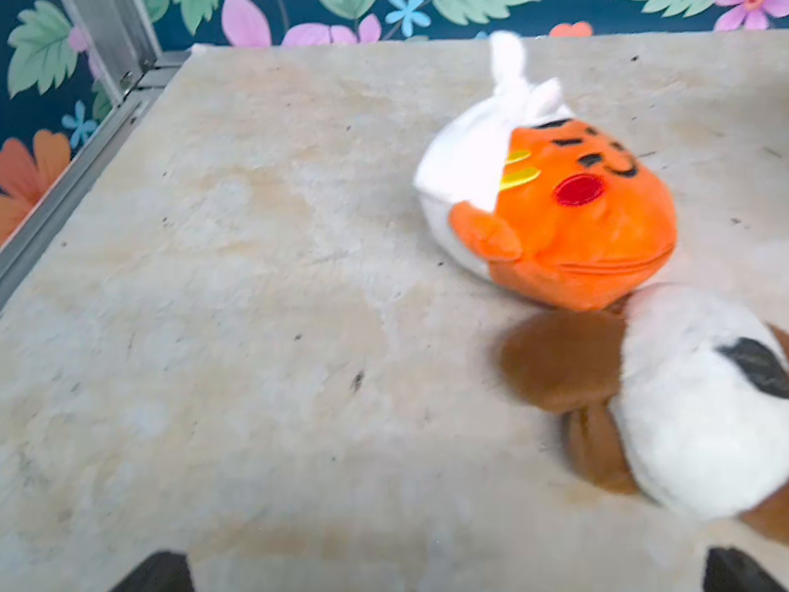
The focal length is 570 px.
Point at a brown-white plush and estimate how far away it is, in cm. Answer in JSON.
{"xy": [672, 378], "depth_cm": 17.5}
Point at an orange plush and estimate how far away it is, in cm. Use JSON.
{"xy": [548, 208], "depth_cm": 20.2}
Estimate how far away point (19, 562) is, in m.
0.183
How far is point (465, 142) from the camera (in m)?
0.214
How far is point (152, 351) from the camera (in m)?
0.241
